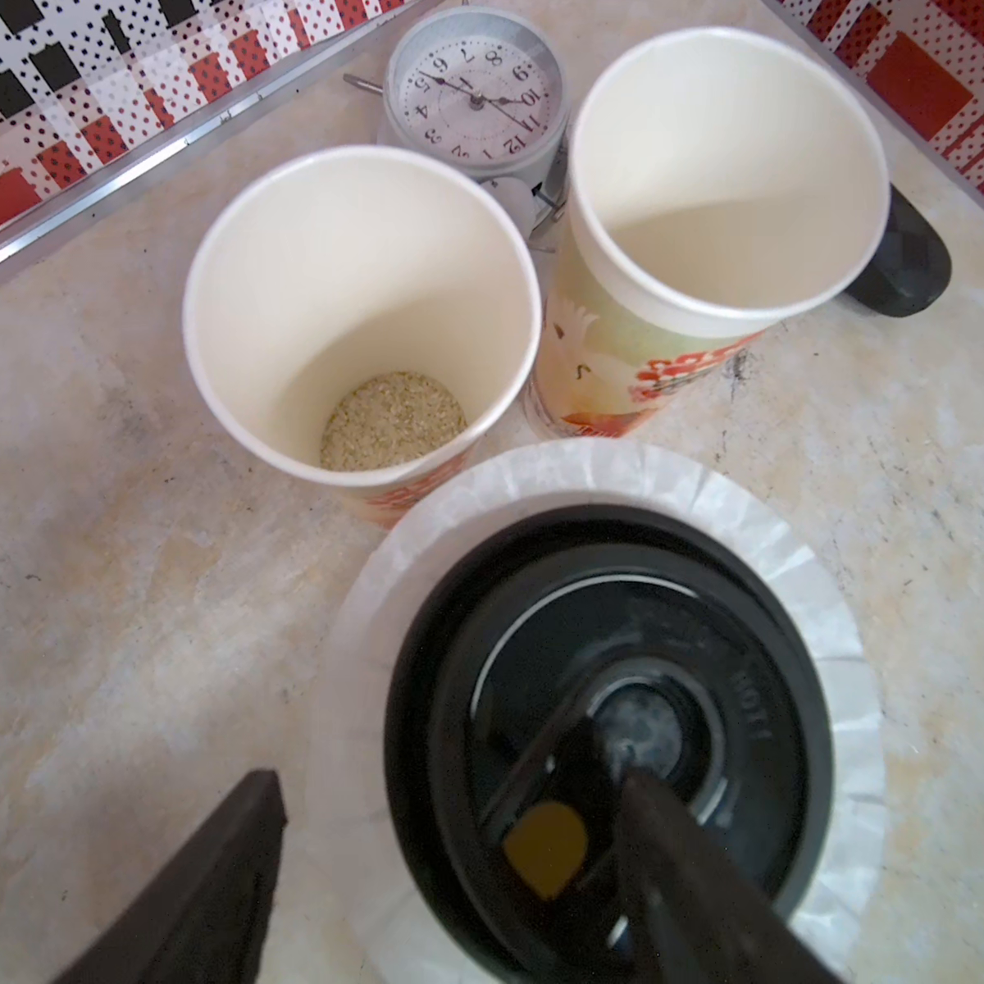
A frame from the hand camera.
**Question:** A helper must lay a rope straight from the camera to one object. Which requires the longest rope, the white alarm clock at (x=472, y=93) or the black lid at (x=612, y=597)?
**Answer:** the white alarm clock

**Question:** A time-of-flight sensor at the camera times light round trips. Which gives the shorter round trip: the black lid at (x=612, y=597) or the white alarm clock at (x=472, y=93)?
**Answer:** the black lid

